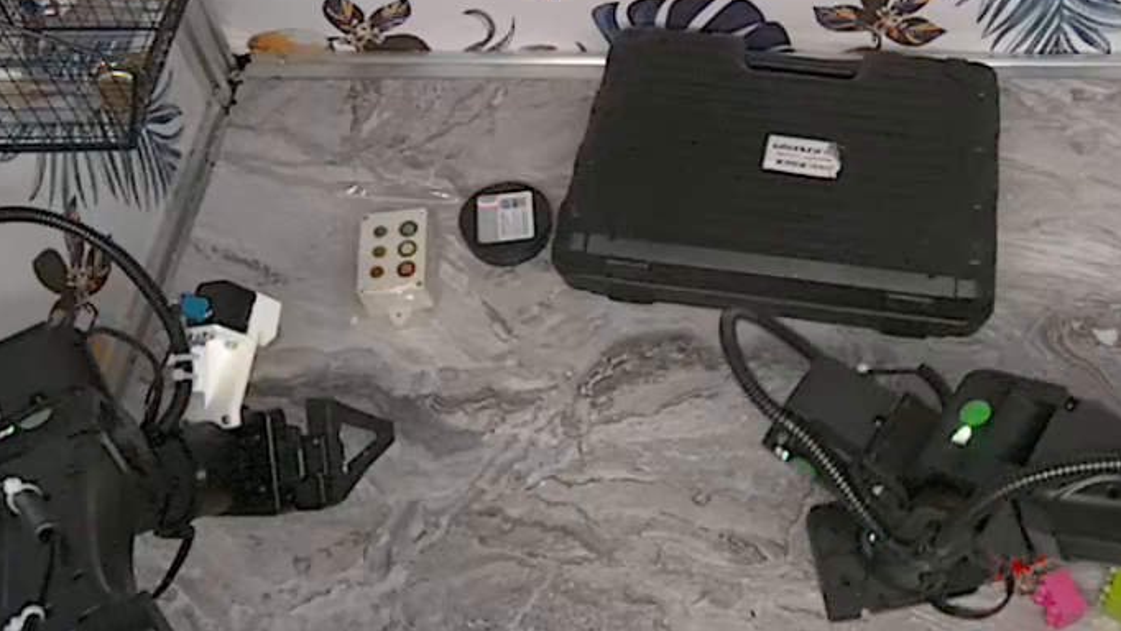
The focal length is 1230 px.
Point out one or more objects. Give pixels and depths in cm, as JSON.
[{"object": "black plastic tool case", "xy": [691, 153], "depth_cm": 106.9}, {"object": "black round tape roll", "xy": [505, 225], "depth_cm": 109.0}]
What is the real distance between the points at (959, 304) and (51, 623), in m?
0.693
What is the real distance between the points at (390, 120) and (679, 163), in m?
0.324
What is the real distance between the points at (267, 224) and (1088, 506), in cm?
84.1
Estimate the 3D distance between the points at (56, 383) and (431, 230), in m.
0.415
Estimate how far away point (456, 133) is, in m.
1.188
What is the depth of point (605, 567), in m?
0.917
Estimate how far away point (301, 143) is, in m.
1.186
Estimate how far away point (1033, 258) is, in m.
1.101
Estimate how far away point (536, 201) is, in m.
1.110
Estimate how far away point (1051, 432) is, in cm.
57.6
